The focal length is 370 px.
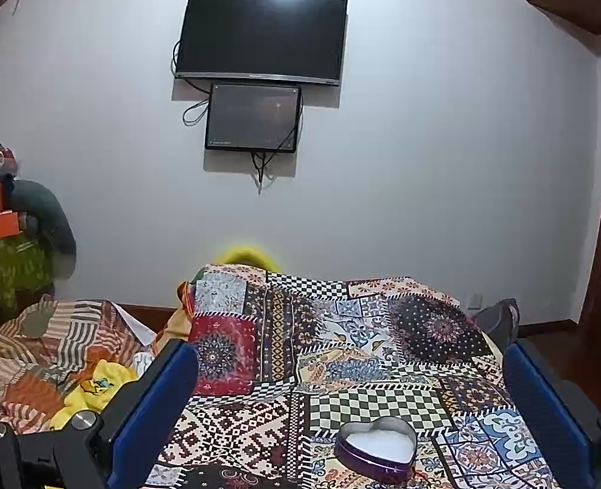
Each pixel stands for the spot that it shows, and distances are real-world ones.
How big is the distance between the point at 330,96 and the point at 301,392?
134.4cm

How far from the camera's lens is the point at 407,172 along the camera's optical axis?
164.3 cm

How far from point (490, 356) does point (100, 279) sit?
1.71 m

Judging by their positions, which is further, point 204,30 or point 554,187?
point 554,187

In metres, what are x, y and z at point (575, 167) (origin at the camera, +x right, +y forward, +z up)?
(1.618, 1.694, 0.462)

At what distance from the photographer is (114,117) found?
1481mm

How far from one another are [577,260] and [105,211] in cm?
271.6

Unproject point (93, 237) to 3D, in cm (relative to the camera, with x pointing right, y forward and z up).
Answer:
(-102.1, 159.1, 3.1)

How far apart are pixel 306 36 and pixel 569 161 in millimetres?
1634

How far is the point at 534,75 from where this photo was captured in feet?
5.11

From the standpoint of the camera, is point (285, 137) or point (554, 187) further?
point (554, 187)

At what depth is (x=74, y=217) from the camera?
1.56m

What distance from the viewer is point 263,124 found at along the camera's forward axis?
1482 millimetres

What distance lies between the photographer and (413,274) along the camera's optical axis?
5.807 ft

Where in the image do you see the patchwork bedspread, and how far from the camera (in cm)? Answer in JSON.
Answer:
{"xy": [242, 451], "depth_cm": 40.0}

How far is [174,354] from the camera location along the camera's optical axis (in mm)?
103

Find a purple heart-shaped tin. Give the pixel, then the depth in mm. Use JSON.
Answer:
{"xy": [377, 449], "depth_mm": 374}

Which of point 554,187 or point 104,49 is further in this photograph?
point 554,187

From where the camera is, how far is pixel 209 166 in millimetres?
1577
